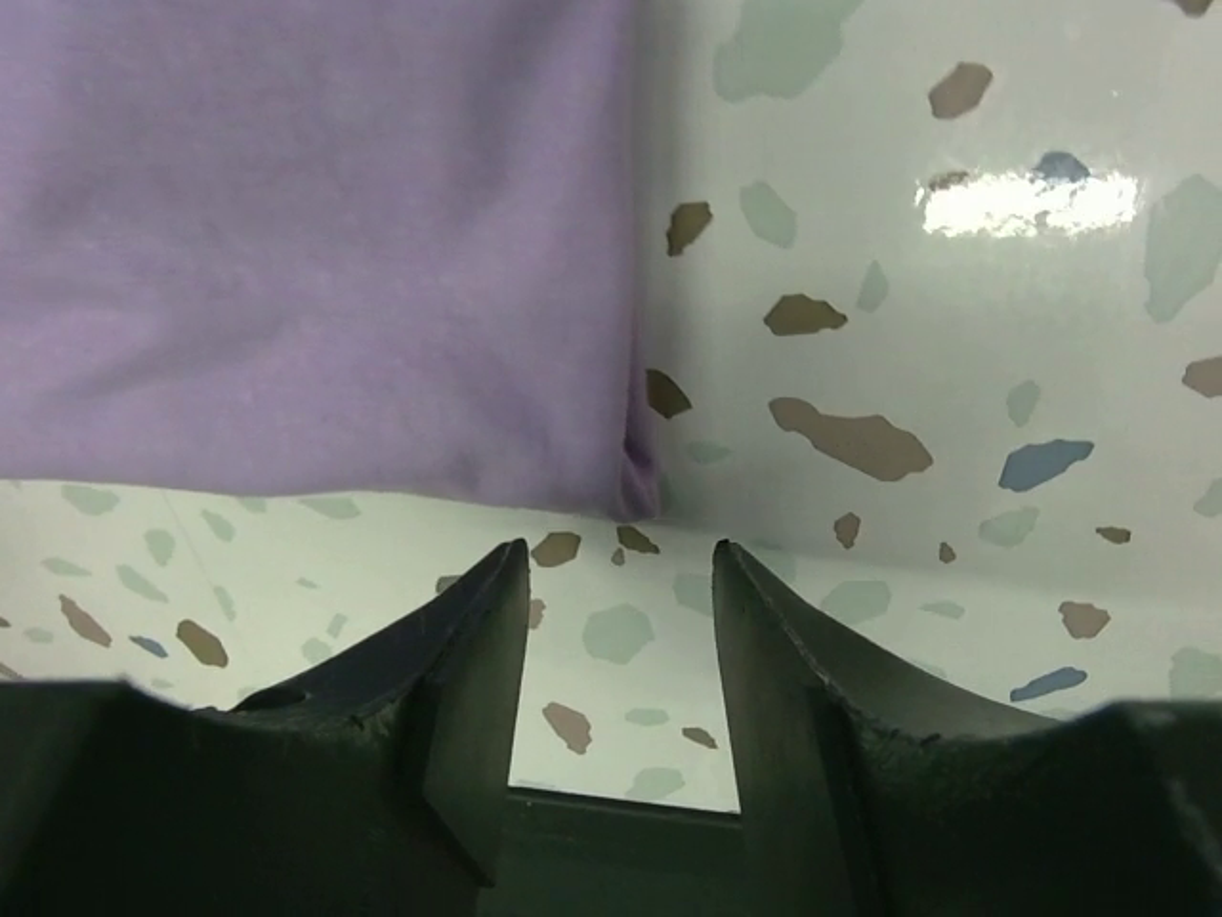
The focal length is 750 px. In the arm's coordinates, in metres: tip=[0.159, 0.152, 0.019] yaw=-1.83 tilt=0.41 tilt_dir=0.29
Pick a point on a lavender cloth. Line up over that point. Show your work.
Lavender cloth: pixel (316, 237)
Where the gripper would land: (634, 522)
Gap right in the image: about -0.051 m
Gap up in the image: about 0.061 m
Image right, in the arm's axes = (cos(yaw), sin(yaw)) = (cos(-1.83), sin(-1.83)) = (-0.256, -0.967)
Image up, in the arm's axes = (-sin(yaw), cos(yaw)) = (0.967, -0.256)
Move = gap right * image right + gap up * image up = -0.051 * (-0.256, -0.967) + 0.061 * (0.967, -0.256) = (0.072, 0.034) m
New position = tip + move = (0.159, 0.152) + (0.072, 0.034) = (0.231, 0.186) m
Length of the move = sqrt(0.072^2 + 0.034^2) = 0.080 m
Lined up before the move (within 0.02 m)? 0.080 >= 0.02, so no
